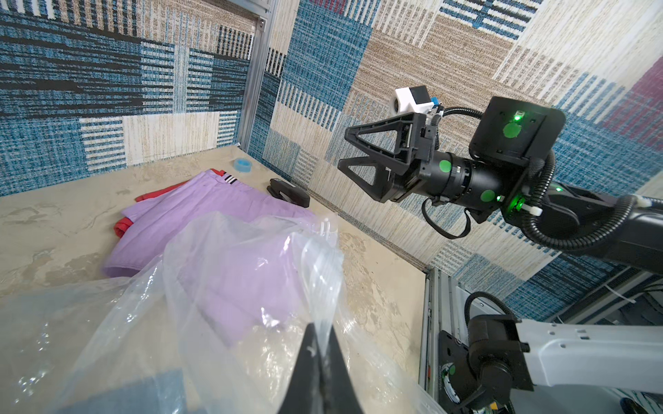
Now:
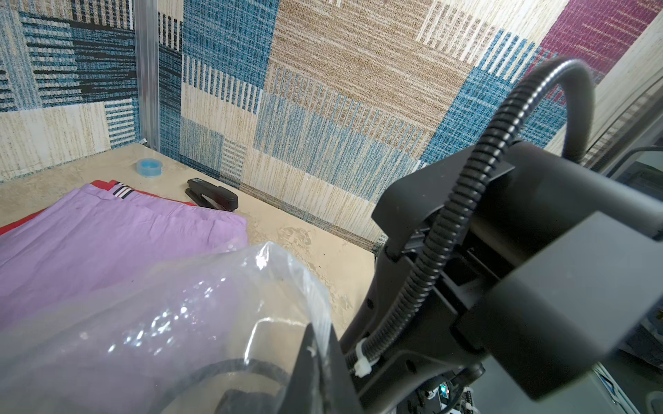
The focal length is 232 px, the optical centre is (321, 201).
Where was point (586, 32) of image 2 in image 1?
out of view
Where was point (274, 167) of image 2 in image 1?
[339, 179]
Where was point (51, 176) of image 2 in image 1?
[180, 162]
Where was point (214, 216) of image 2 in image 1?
[294, 209]
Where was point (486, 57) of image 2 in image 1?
[566, 97]
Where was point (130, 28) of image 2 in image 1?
[247, 59]
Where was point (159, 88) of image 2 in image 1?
[257, 104]
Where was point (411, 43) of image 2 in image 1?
[486, 81]
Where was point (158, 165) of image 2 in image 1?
[249, 164]
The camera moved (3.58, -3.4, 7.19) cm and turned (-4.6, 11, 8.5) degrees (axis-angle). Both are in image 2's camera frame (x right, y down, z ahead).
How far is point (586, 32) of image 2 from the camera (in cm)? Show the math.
Same point in image 1: out of view, so can't triangulate
Depth ≈ 39.6 cm
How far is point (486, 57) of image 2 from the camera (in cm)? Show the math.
Same point in image 1: (566, 97)
Lens distortion: small, but non-square pixels can throw off triangulation
Depth ≈ 43.6 cm
